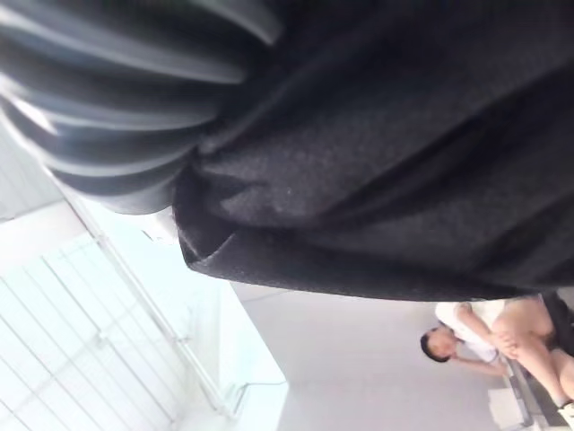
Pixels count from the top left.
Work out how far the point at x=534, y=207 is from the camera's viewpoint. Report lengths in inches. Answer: 2.5 in.
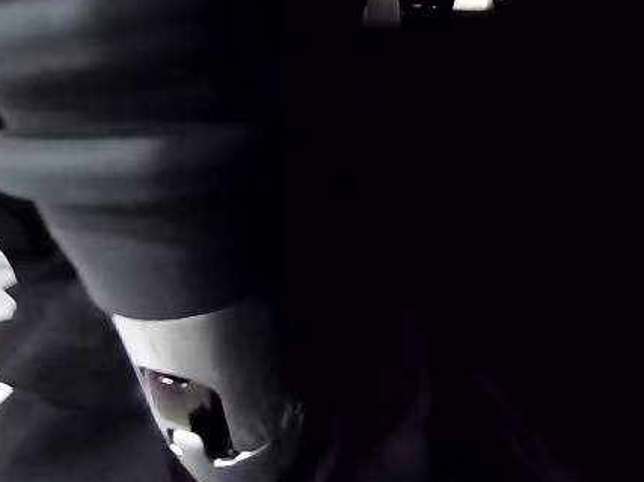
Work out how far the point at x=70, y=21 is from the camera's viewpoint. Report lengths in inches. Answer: 1.8 in.
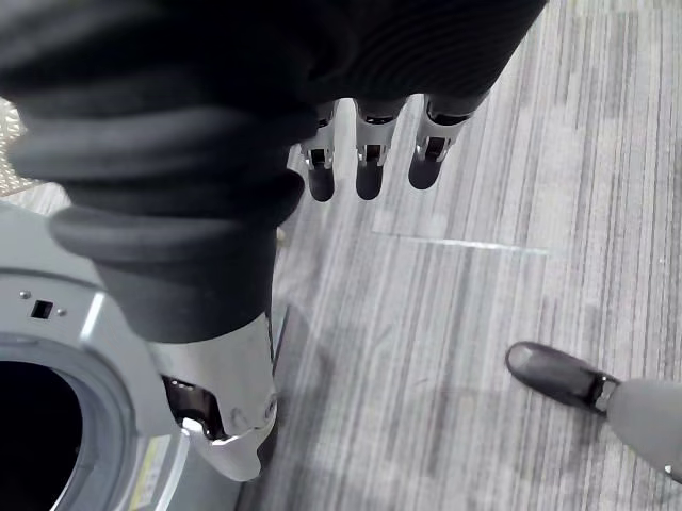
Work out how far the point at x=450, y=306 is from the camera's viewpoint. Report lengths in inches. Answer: 23.1 in.
